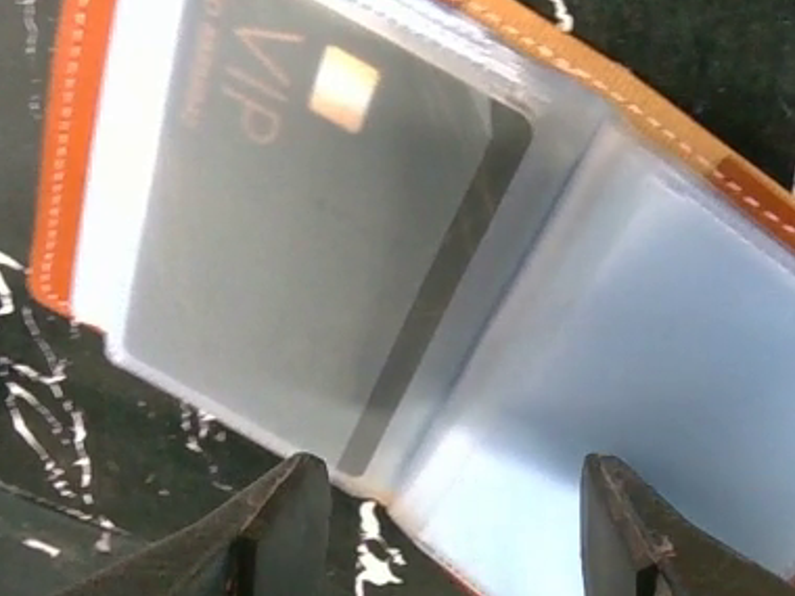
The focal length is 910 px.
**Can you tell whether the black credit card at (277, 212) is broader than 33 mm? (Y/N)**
Y

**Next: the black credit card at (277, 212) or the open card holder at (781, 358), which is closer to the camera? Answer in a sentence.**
The closer one is the open card holder.

